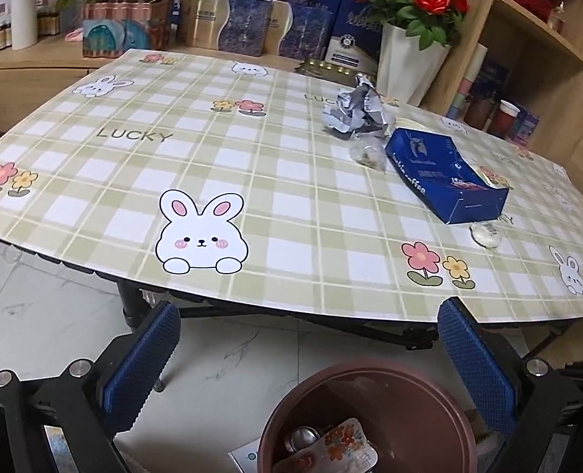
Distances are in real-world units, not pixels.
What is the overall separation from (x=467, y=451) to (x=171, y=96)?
0.626 metres

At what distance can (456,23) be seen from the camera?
1.723 feet

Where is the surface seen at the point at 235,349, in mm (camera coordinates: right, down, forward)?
(-127, 257, 686)

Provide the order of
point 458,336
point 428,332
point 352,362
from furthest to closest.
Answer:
point 428,332, point 352,362, point 458,336

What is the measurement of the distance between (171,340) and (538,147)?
1.099m

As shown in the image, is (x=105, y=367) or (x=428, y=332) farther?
(x=428, y=332)

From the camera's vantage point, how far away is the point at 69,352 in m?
0.555

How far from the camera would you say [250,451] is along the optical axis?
18.84 inches

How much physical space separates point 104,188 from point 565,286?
53.9 cm

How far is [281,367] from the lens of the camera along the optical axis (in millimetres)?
679

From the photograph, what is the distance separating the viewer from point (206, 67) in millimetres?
530

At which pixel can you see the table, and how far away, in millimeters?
[309,279], 238 millimeters

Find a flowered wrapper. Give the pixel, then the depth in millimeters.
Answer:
(329, 460), 421 millimeters

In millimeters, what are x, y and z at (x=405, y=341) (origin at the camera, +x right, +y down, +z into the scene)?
(159, 152, 417)

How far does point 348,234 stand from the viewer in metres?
0.285

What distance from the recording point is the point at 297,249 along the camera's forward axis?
258 millimetres

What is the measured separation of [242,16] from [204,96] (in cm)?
43.2

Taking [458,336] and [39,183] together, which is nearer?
[458,336]

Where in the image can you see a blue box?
[439, 175]

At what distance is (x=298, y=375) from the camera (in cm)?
67.4
